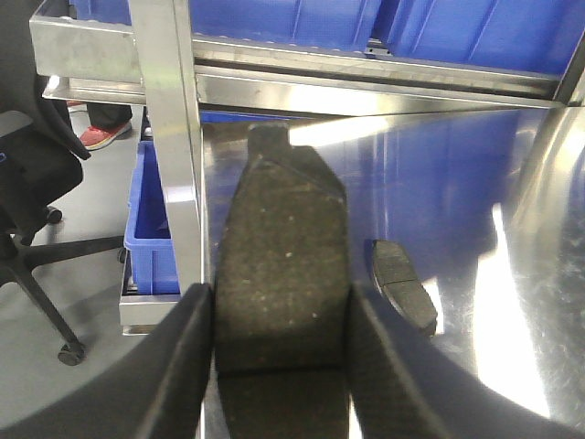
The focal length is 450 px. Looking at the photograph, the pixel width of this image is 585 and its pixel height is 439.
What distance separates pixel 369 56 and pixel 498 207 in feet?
0.932

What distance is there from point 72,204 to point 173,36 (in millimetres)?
1274

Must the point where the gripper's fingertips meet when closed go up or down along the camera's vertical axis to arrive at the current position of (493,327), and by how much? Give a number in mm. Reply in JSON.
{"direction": "down", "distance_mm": 75}

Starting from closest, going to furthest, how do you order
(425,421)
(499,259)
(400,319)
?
(425,421) < (400,319) < (499,259)

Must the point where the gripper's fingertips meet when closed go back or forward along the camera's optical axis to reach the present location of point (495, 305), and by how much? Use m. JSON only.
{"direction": "forward", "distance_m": 0.273}

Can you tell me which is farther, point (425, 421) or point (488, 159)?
point (488, 159)

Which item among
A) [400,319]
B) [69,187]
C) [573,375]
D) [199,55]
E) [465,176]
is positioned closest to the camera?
[400,319]

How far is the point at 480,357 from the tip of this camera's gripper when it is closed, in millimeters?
295

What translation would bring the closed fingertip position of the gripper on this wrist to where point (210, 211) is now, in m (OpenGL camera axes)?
(-0.076, 0.018, -0.356)

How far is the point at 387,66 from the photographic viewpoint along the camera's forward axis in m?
0.652

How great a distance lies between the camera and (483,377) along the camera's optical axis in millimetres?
342

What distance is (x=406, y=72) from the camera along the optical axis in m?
0.666

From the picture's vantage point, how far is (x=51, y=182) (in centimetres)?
101.0

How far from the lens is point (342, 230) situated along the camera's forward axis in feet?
0.348

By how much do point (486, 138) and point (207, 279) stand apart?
428 mm

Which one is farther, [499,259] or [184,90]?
[184,90]

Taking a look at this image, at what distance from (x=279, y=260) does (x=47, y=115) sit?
1044 mm

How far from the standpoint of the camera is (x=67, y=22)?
0.545 m

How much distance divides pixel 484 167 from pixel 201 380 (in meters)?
0.540

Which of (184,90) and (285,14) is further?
(285,14)

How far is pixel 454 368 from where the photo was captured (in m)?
0.082

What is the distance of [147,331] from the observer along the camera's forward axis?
0.943 meters

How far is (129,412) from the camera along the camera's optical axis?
0.212 feet

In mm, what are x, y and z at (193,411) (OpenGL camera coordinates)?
(-18, -43, -93)

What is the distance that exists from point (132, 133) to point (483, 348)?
6.087 feet

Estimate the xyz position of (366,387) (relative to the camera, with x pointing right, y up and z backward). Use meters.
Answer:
(0.019, -0.042, -0.101)

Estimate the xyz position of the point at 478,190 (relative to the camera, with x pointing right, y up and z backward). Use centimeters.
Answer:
(22.6, 1.1, -52.2)
